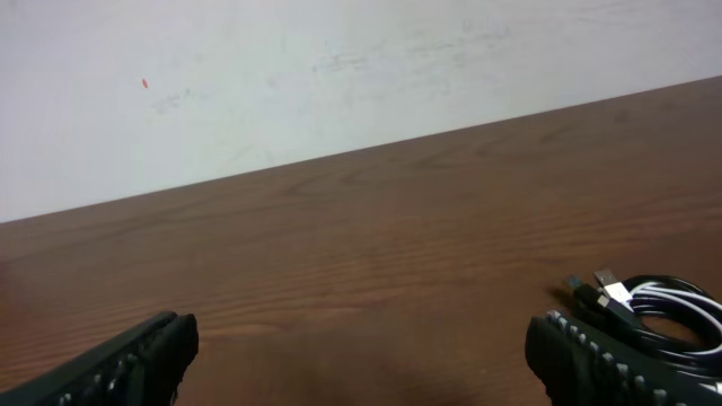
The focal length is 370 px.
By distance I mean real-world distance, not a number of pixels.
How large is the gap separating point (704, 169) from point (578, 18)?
0.303 m

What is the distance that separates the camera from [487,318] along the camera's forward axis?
0.953ft

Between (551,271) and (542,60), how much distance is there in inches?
16.83

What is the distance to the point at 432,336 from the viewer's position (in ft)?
0.934

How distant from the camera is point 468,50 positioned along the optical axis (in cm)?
57.4

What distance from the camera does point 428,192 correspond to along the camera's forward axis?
1.538 feet

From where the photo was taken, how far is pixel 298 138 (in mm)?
595

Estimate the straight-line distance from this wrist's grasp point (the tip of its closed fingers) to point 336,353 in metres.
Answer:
0.207

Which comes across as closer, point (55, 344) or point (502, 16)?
point (55, 344)

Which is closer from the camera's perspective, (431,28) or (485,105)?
(431,28)

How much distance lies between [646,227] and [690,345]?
0.162 metres

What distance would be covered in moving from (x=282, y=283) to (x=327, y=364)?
10.8 centimetres

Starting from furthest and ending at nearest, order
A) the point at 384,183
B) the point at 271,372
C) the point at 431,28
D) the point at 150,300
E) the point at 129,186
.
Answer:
the point at 129,186 → the point at 431,28 → the point at 384,183 → the point at 150,300 → the point at 271,372

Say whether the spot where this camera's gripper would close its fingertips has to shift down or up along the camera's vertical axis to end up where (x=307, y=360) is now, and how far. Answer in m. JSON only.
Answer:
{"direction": "down", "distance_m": 0.087}

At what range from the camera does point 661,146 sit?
486mm

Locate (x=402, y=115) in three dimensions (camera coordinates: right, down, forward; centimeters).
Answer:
(6.4, -14.6, 60.7)

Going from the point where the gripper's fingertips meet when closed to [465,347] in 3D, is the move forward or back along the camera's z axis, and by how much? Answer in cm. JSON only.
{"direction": "forward", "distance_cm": 17.7}

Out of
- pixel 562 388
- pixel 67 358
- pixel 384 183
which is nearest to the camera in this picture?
pixel 562 388

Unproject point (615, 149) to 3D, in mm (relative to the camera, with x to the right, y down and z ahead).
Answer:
(343, -74, 495)

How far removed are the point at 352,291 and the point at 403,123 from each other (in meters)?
0.359

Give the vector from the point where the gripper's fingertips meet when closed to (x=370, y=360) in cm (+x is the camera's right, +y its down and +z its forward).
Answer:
(0.6, 8.4, 17.9)

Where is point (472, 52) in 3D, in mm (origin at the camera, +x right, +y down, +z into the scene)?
(171, -239, 576)

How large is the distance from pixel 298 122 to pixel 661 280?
48.8 centimetres

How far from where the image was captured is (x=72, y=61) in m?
0.496

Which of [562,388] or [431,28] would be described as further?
[431,28]

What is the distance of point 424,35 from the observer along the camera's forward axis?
551 millimetres

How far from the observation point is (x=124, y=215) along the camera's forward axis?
0.537 meters
